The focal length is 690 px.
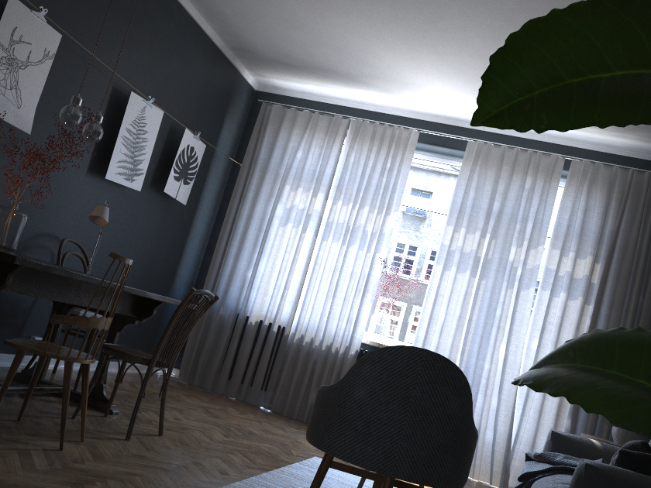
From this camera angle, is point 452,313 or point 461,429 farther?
point 452,313

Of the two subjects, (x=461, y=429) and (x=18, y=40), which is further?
(x=18, y=40)

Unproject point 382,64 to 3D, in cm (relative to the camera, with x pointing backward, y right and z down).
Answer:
(-559, 46, -146)

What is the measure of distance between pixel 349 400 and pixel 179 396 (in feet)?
10.6

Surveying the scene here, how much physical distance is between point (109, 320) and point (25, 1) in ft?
6.94

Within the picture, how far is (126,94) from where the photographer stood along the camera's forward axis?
16.6 ft

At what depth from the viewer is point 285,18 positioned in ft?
17.3

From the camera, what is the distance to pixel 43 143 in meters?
4.38

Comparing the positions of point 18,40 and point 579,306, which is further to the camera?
point 579,306

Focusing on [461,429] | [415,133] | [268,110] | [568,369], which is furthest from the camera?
[268,110]

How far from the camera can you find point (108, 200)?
16.8 ft

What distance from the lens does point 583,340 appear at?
562 mm

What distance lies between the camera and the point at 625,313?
5458mm

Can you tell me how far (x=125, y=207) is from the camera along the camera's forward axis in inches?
211

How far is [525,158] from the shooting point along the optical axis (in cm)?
593

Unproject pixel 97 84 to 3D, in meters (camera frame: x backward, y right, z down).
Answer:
(-4.72, -1.57, -1.10)

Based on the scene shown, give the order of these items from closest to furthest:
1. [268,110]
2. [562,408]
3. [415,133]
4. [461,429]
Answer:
[461,429] < [562,408] < [415,133] < [268,110]

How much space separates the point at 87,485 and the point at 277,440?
2.26m

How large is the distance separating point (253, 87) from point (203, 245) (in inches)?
65.8

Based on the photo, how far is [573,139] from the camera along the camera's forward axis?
6002mm

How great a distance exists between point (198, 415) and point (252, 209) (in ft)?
7.67

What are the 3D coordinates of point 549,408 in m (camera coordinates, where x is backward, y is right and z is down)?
(-5.45, 1.78, 1.31)

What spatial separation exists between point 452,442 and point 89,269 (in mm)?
2988
